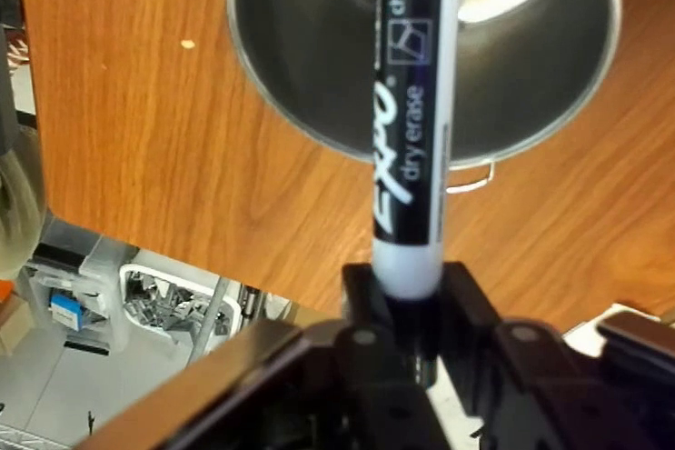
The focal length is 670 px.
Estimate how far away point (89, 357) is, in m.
1.90
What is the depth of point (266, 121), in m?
0.30
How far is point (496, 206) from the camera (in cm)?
31.2
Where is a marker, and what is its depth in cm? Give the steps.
Position in the image: (412, 253)
Endpoints: (373, 100), (452, 102)
Size in pixels = √((452 - 373)² + (102 - 100)²) = 79 px
Physical size ≈ 1.7 cm
Depth = focal length · physical size / size in pixels = 670 · 1.7 / 79 = 14.4 cm
